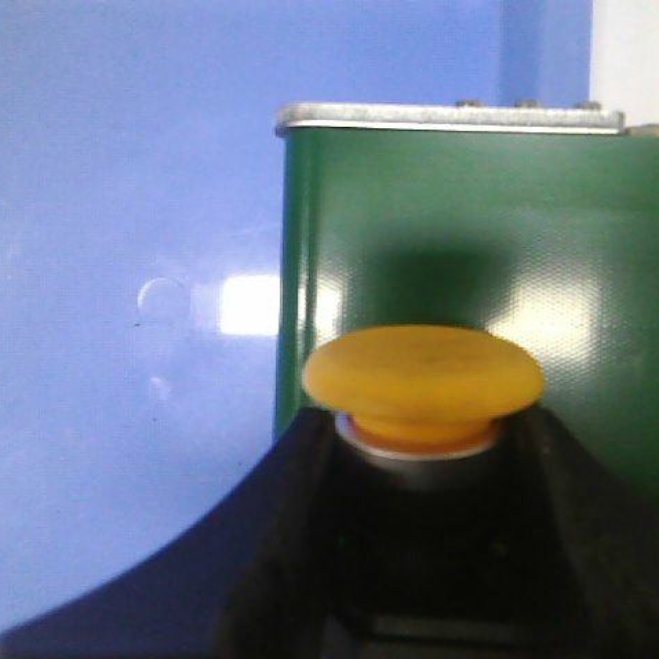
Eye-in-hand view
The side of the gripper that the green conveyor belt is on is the right.
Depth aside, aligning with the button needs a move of 0.0 cm to the right and 2.2 cm up.
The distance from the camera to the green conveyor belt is 14.8 cm.
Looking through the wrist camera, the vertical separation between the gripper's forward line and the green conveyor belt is 1.1 cm up.
